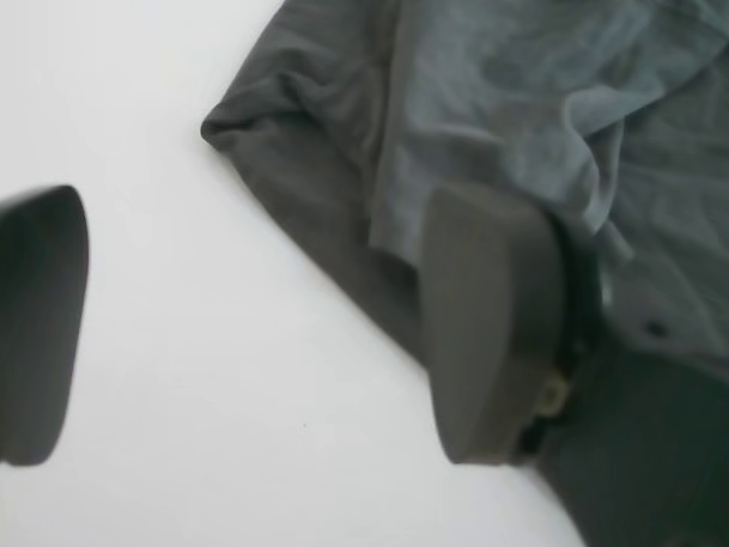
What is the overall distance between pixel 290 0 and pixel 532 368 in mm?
298

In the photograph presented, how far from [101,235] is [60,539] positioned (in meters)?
0.123

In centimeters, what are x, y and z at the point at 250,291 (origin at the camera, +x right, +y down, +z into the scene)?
(-4.6, 0.7, 25.7)

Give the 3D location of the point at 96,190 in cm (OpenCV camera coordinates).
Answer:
(-12.2, -3.7, 28.0)

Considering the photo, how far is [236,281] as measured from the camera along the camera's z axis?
0.259m

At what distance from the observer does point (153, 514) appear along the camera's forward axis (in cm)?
21.4

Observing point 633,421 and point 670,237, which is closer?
point 633,421

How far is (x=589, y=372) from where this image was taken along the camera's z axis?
0.081 metres

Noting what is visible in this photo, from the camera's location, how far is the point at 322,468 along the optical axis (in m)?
0.223

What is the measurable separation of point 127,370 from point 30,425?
15.9 centimetres

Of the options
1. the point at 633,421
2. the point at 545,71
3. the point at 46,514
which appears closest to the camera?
the point at 633,421

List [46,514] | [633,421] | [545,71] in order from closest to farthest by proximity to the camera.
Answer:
[633,421] < [46,514] < [545,71]

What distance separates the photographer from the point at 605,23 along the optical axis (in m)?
0.305

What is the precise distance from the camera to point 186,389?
236 mm

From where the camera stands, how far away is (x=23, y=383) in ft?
0.277

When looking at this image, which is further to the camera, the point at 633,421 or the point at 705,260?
the point at 705,260

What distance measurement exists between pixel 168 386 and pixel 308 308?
0.061m

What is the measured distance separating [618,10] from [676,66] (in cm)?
3.6

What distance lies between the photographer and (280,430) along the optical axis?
0.229 m

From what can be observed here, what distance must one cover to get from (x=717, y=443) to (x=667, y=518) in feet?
0.037

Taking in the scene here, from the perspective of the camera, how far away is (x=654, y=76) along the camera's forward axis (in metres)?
0.305

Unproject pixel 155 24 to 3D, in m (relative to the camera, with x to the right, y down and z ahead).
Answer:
(-0.113, -0.134, 0.336)

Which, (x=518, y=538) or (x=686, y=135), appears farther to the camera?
(x=686, y=135)
